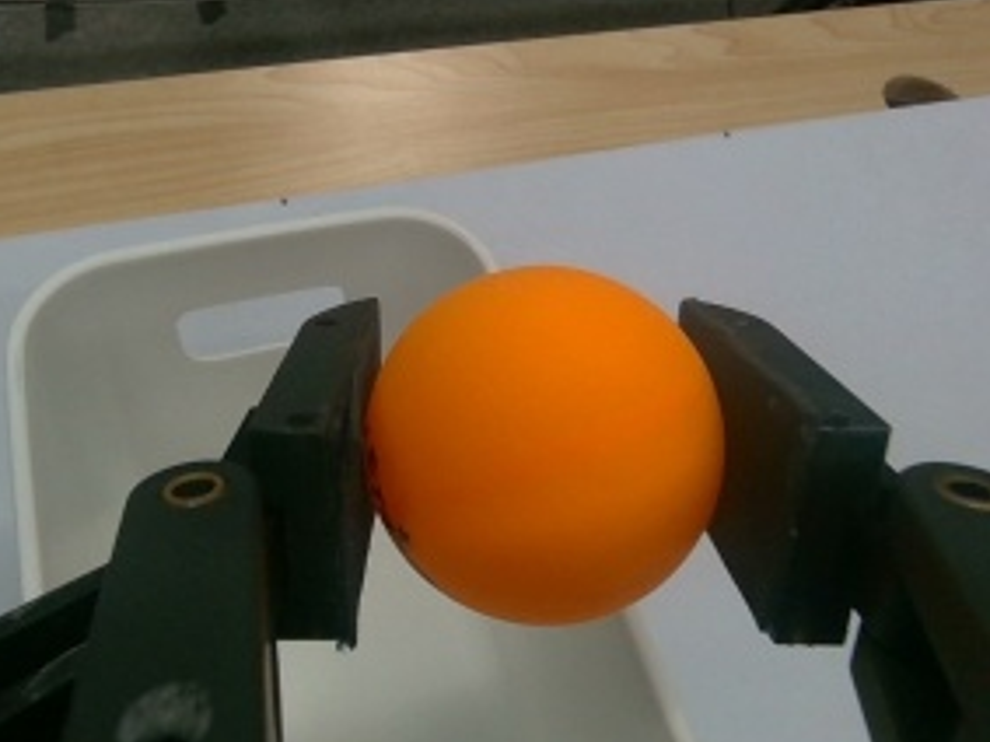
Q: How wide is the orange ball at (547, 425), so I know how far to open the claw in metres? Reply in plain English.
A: I'd put it at 0.040 metres.
